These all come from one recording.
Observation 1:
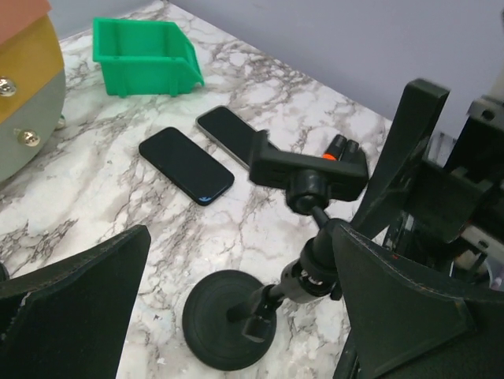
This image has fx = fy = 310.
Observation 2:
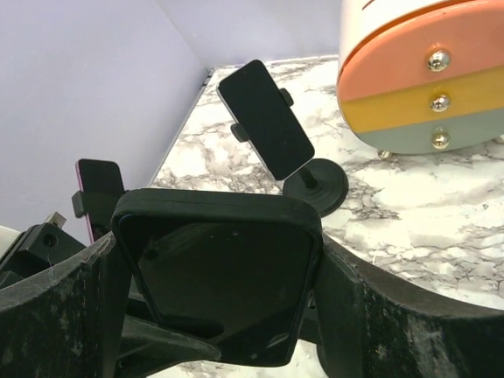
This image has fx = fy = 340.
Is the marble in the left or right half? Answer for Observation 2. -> Right.
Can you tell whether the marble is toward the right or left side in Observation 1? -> Left.
